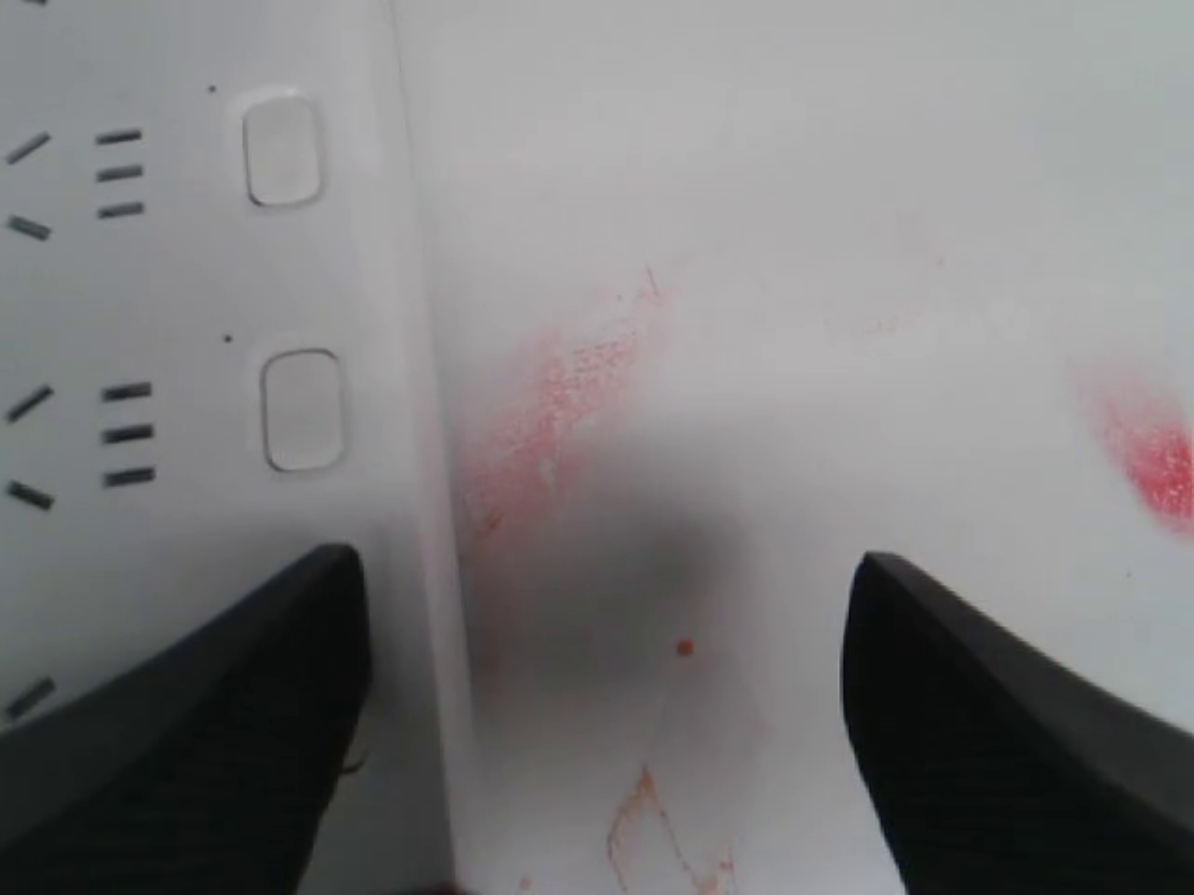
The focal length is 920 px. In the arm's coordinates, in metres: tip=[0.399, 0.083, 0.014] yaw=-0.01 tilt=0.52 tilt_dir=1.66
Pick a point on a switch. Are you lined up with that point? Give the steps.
Switch: pixel (301, 381)
Going straight down, the gripper lands at: (611, 642)
Error right in the image ≈ -0.043 m
Error up in the image ≈ 0.039 m
Image right, in the arm's axes = (cos(yaw), sin(yaw)) = (cos(-0.01), sin(-0.01)) = (1.000, -0.010)
Image up, in the arm's axes = (-sin(yaw), cos(yaw)) = (0.010, 1.000)
Move = error right × image right + error up × image up = -0.043 × (1.000, -0.010) + 0.039 × (0.010, 1.000) = (-0.043, 0.039) m
Goal = tip + move = (0.399, 0.083) + (-0.043, 0.039) = (0.356, 0.122) m
Distance to move = √((-0.043)² + 0.039²) = 0.058 m
Lined up (within 0.02 m)? 0.058 ≥ 0.02, so no
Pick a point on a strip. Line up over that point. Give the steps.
Strip: pixel (40, 140)
Going straight down, the gripper lands at: (611, 642)
Error right in the image ≈ -0.085 m
Error up in the image ≈ 0.074 m
Image right, in the arm's axes = (cos(yaw), sin(yaw)) = (cos(-0.01), sin(-0.01)) = (1.000, -0.010)
Image up, in the arm's axes = (-sin(yaw), cos(yaw)) = (0.010, 1.000)
Move = error right × image right + error up × image up = -0.085 × (1.000, -0.010) + 0.074 × (0.010, 1.000) = (-0.084, 0.075) m
Goal = tip + move = (0.399, 0.083) + (-0.084, 0.075) = (0.315, 0.158) m
Distance to move = √((-0.084)² + 0.075²) = 0.113 m
Lined up before the move (within 0.02 m)? 0.113 ≥ 0.02, so no
